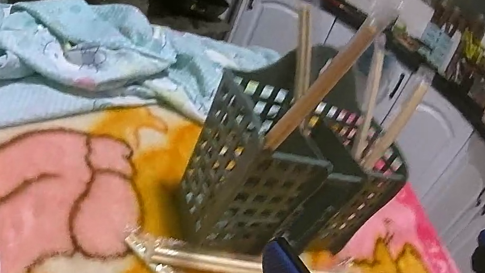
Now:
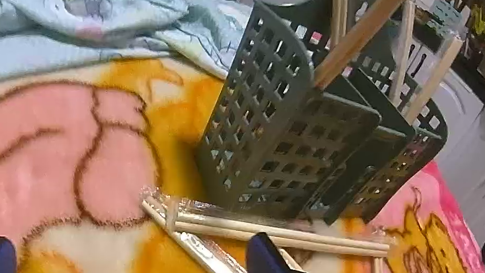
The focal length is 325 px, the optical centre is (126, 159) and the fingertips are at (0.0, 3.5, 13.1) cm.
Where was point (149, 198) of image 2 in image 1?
[132, 236]
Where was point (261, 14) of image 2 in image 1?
[228, 82]
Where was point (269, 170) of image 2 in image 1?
[232, 214]
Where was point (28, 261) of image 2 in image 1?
out of view
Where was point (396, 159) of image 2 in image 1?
[355, 199]
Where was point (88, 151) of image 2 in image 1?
[81, 193]
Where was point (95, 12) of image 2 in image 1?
[91, 62]
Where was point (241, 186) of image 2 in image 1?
[209, 227]
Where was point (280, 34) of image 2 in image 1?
[241, 103]
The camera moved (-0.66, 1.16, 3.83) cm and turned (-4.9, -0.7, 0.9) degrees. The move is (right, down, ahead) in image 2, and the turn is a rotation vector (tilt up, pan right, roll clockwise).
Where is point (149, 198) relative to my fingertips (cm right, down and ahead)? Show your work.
Same point in image 1: (132, 236)
Lens distortion: too large to triangulate
Depth by eye ≈ 19.6 cm
Right of the camera = (x - centre x) * depth / focal length = (149 - 126) * 19.6 / 325 = 1.4 cm
Down from the camera = (y - centre y) * depth / focal length = (198 - 159) * 19.6 / 325 = 2.4 cm
From the fingertips = (right, down, depth) - fingertips = (1.4, 2.4, 19.6) - (0.0, 3.5, 13.1) = (1.4, -1.1, 6.5) cm
Would closing now pinch that exact spot? no
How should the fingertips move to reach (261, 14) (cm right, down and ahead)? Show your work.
Same point in image 1: (228, 82)
Lens distortion: too large to triangulate
Depth by eye ≈ 15.5 cm
Right of the camera ≈ 7.4 cm
Down from the camera ≈ -8.0 cm
From the fingertips = (right, down, depth) - fingertips = (7.4, -8.0, 15.5) - (0.0, 3.5, 13.1) = (7.4, -11.5, 2.4) cm
Would closing now pinch that exact spot? no
